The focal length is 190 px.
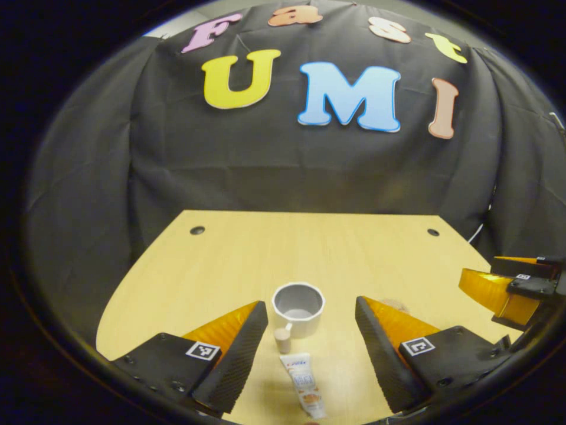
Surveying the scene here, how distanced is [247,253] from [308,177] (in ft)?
1.352

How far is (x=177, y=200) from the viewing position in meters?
0.841

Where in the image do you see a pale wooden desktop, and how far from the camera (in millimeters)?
(213, 266), 453 millimeters

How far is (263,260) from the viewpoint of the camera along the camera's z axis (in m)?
0.483

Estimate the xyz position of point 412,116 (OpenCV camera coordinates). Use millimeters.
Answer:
(478, -431, 499)

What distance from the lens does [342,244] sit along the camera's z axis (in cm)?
54.3

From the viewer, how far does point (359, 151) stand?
2.092ft

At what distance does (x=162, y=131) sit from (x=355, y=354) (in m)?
1.111

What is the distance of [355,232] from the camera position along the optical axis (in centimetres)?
60.0

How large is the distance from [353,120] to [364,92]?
0.466ft

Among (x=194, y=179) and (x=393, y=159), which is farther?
(x=194, y=179)

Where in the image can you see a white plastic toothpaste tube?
(301,378)

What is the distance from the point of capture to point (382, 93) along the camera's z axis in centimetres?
48.9

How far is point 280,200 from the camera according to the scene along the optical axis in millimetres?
786

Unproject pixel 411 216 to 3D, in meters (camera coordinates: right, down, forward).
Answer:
(0.572, 0.020, 0.698)

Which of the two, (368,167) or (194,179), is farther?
(194,179)

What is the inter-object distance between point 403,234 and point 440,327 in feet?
1.368

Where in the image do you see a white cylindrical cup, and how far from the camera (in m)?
(298,307), 0.323 m

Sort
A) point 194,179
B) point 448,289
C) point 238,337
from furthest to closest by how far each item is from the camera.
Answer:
point 194,179 → point 448,289 → point 238,337

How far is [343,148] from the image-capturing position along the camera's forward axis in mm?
647
